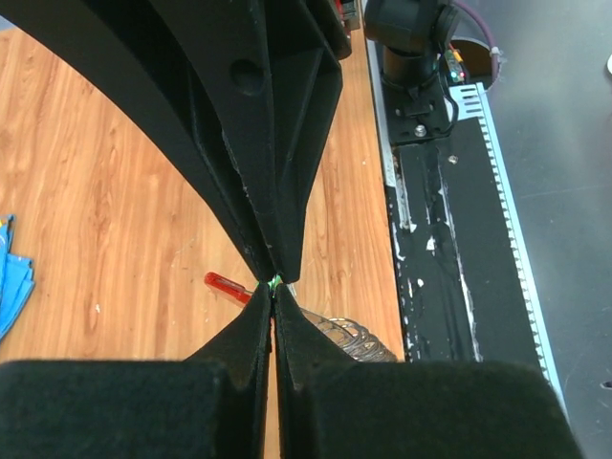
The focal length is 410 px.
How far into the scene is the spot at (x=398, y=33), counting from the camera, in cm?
around 42.3cm
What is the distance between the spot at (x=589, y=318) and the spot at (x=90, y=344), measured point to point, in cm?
around 52.9cm
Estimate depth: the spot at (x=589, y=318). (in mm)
around 408mm
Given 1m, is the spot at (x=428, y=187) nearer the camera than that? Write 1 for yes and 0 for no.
1
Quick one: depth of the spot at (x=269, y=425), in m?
around 0.065m
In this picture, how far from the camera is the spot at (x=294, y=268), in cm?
around 14.7cm
